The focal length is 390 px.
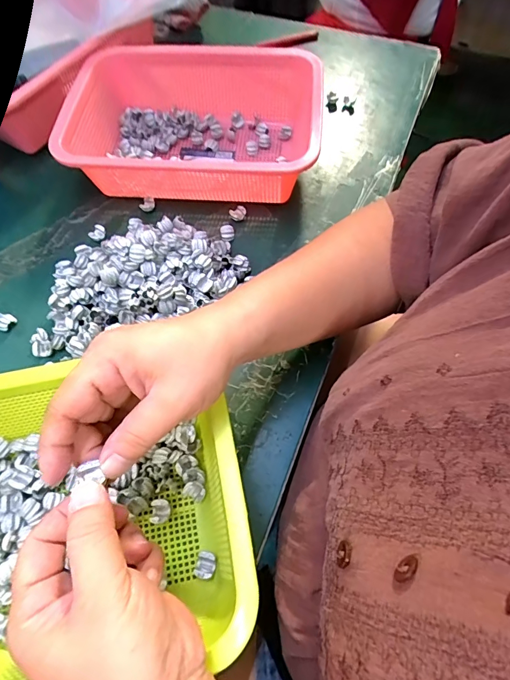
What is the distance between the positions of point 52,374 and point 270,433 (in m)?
0.17

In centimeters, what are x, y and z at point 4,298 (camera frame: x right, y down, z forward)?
(-25.4, -4.1, 39.2)

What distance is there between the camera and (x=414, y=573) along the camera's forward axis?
158 millimetres

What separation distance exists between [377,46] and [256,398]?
1.741 ft

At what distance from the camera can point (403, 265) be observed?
10.92 inches

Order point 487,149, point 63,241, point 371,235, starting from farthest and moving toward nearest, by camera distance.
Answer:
point 63,241 > point 371,235 > point 487,149

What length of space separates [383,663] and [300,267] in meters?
0.21

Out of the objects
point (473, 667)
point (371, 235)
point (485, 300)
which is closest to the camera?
point (473, 667)

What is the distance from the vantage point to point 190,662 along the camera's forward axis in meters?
0.18

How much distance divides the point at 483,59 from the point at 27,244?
1.62 m

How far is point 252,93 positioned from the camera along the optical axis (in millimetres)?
488

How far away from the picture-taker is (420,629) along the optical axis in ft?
0.47

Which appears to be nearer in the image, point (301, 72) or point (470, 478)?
point (470, 478)

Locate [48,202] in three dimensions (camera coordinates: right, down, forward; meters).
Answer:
(-0.235, -0.156, 0.440)

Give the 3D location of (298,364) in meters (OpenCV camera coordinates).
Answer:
(0.039, 0.023, 0.348)

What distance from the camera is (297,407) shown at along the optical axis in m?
0.33

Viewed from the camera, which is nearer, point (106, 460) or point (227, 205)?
point (106, 460)

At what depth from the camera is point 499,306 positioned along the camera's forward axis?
183mm

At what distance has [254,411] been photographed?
332mm

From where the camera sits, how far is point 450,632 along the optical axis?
13.5cm

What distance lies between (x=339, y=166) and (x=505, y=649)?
1.488ft

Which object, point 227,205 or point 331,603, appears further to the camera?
point 227,205

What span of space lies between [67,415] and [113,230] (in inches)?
11.15
